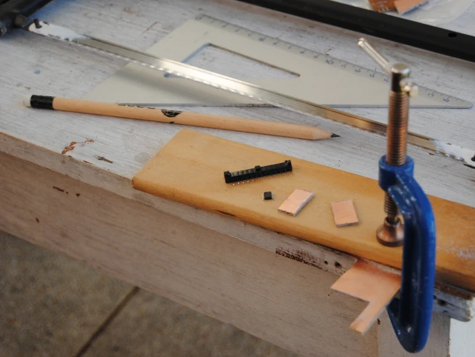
<question>Is the clamp screw @ column 396, row 149 more in the foreground than the wooden pencil @ column 177, row 117? (yes/no)</question>
<answer>yes</answer>
<question>Let me know whether the light wood plank @ column 317, row 223 is farther from the camera than 30 cm. (yes/no)</question>
<answer>yes</answer>
<question>depth from camera for point column 51, row 79</question>
<answer>61.5 cm</answer>
<question>Determine whether point column 297, row 271 is positioned at a distance of less than 22 cm from the camera. (yes/no)</question>
<answer>no</answer>
<question>Need depth of point column 61, row 245 from the camera.</question>
<answer>65.9 cm</answer>
<question>Would you say point column 148, row 114 lies more than 30 cm from where the camera is? (yes/no)</question>
<answer>yes</answer>
<question>How long would a straight line from the light wood plank @ column 317, row 223 to the clamp screw @ column 396, row 149 be?</question>
<answer>7.8 cm</answer>
<question>How far is it from the wooden pencil @ column 177, row 117 over to point column 61, row 245?</question>
<answer>15.3 cm</answer>
